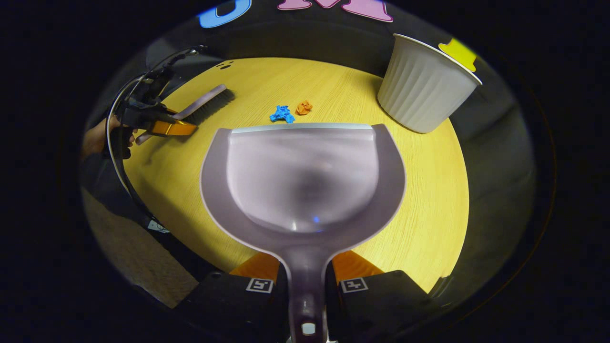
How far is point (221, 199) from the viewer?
137 mm

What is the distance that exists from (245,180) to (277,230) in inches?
2.84

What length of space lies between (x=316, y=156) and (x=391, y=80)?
0.28 m

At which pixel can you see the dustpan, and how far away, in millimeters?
(302, 181), 164 millimeters

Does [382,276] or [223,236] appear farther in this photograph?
[223,236]

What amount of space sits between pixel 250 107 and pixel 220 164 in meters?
0.23

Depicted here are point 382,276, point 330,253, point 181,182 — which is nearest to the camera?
point 382,276

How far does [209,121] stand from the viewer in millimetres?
293

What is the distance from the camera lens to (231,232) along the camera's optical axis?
0.11 m

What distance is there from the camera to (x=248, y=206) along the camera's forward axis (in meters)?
0.15

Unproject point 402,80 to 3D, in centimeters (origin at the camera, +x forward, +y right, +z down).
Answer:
(19.9, 19.2, -21.4)

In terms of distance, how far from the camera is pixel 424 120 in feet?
0.80

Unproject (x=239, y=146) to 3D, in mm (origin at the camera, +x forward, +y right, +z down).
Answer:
(169, -80, -39)

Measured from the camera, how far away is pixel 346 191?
0.529 ft

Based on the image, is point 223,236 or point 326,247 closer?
point 326,247

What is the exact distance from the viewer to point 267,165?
0.548 feet

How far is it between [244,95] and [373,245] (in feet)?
1.56

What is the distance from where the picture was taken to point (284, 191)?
16.2cm
